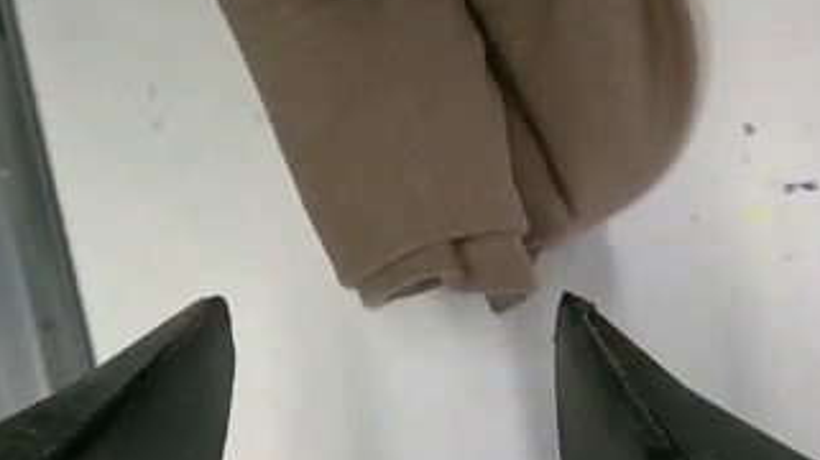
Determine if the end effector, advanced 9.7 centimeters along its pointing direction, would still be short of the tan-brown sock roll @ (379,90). no
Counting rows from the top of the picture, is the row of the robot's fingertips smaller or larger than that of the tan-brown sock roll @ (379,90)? larger
